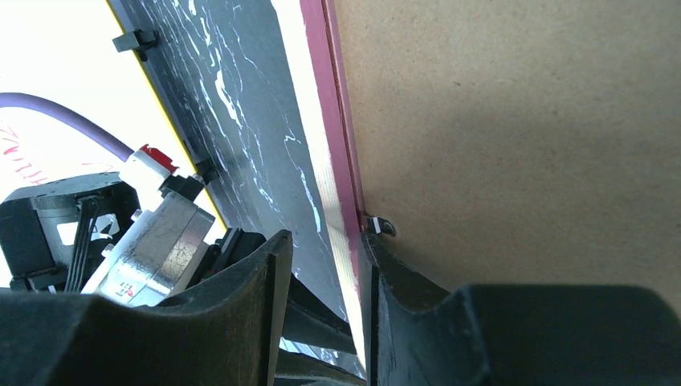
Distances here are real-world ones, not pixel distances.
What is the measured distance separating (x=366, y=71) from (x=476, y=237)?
0.202 feet

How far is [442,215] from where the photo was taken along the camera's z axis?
0.366 feet

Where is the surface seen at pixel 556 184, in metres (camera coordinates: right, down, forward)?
(0.047, -0.003, 0.075)

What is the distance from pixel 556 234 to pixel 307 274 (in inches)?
9.53

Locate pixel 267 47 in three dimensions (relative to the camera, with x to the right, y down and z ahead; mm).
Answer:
(-36, -72, 167)

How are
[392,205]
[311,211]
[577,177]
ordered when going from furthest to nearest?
1. [311,211]
2. [392,205]
3. [577,177]

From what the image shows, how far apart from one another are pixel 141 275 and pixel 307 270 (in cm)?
17.3

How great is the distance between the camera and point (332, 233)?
0.173 meters

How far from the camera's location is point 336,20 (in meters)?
0.111

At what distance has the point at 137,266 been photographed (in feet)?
0.433

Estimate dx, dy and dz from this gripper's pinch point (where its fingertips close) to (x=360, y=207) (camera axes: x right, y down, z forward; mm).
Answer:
(17, -13, 4)

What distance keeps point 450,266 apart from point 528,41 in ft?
0.250

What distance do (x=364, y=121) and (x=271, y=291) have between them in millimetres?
66

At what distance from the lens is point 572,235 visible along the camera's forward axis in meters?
0.077

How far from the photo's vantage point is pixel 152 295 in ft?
0.452

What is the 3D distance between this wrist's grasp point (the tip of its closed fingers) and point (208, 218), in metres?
0.054

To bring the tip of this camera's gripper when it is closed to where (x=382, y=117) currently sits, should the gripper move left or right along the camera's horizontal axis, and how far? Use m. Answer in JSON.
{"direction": "right", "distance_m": 0.021}

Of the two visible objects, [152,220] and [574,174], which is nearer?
[574,174]

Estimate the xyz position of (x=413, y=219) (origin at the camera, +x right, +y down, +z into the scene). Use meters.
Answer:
(0.026, 0.008, 0.126)

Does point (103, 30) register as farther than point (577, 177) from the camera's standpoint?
Yes

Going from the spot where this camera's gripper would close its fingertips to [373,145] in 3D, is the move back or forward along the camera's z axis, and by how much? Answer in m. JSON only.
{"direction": "back", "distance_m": 0.023}

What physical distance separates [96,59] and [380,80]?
360 mm

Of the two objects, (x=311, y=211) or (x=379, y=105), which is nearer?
(x=379, y=105)

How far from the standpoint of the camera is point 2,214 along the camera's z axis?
185mm

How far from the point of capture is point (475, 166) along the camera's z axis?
91mm

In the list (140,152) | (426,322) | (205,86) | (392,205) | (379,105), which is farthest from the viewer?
(205,86)

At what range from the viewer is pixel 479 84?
78mm
